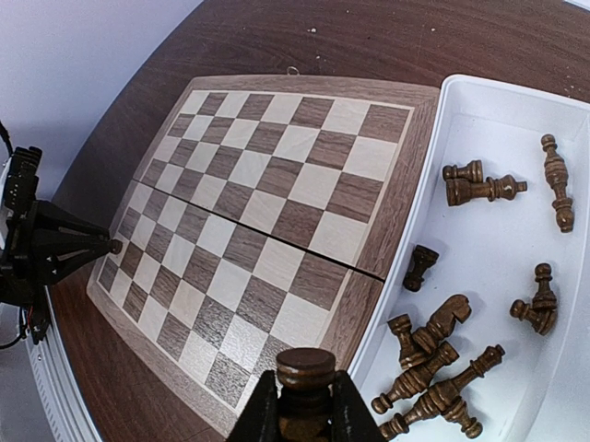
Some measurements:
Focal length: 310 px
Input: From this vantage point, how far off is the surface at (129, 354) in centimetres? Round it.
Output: 27 cm
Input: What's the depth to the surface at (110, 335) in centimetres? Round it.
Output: 29 cm
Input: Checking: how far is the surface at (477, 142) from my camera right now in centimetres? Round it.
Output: 20 cm
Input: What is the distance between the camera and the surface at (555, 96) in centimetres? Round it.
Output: 14 cm
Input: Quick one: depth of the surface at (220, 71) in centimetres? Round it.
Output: 37 cm
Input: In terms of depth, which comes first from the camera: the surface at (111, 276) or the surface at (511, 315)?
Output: The surface at (511, 315)
